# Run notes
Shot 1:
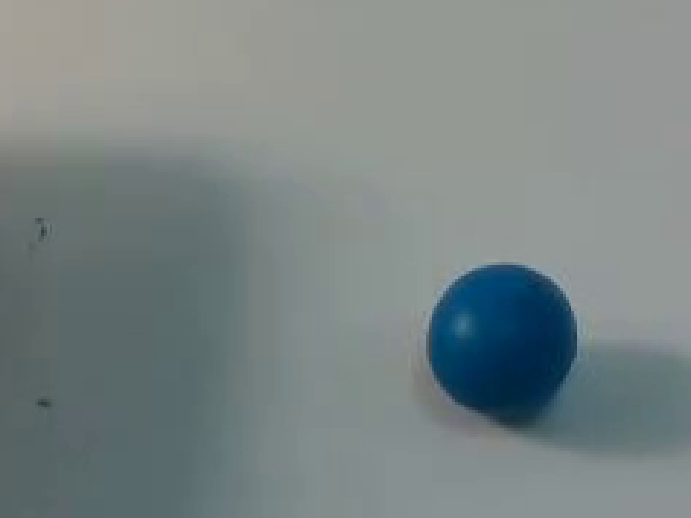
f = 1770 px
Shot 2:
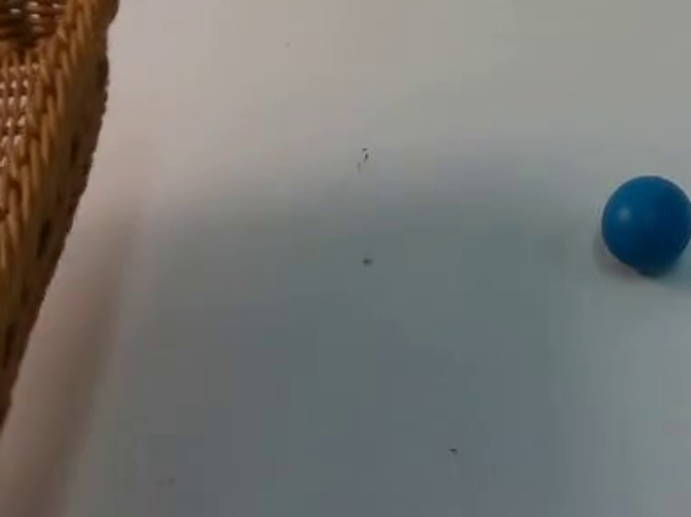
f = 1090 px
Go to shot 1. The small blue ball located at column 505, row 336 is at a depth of fifty centimetres.
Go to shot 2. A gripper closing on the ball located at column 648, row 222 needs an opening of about four centimetres.
